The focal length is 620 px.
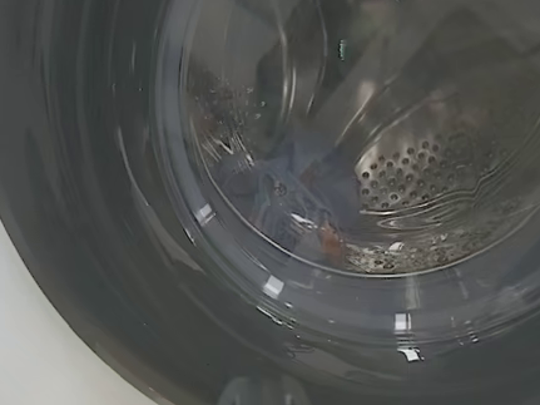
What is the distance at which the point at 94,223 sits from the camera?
13.98 inches

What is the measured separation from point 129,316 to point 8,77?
0.494 ft

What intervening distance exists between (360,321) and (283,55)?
0.181 m

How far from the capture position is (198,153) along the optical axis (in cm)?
38.5

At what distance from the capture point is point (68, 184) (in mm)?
347

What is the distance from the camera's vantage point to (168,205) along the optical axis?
37.6 centimetres

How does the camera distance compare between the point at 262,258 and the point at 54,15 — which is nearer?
the point at 54,15

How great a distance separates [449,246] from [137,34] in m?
0.238

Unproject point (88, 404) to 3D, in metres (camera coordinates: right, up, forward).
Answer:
(-0.138, -0.154, 0.450)

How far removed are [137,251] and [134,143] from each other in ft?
0.207

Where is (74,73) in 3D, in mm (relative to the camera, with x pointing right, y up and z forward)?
(-101, 66, 327)

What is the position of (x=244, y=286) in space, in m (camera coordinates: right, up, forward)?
(-0.016, -0.056, 0.397)

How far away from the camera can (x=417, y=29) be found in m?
0.372

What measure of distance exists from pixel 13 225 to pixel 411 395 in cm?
27.3

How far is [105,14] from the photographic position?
1.060 ft

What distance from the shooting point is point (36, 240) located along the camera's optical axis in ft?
1.173

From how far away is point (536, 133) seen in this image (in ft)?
1.247

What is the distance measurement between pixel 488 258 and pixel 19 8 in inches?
12.30

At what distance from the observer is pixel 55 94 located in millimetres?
328
